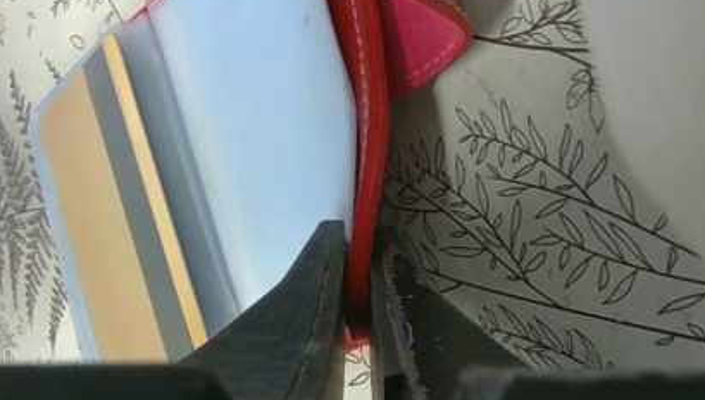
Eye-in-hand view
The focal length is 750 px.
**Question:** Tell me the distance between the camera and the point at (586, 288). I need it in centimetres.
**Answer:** Roughly 12.5 cm.

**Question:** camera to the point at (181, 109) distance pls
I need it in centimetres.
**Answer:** Roughly 18.6 cm.

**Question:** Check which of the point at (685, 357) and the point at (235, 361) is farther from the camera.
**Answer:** The point at (685, 357).

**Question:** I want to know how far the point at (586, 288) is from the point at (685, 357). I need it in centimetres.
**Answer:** Roughly 1.8 cm.

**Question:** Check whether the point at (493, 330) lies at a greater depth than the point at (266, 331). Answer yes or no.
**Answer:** Yes.

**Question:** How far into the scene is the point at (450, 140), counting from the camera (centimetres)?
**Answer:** Roughly 14.0 cm.

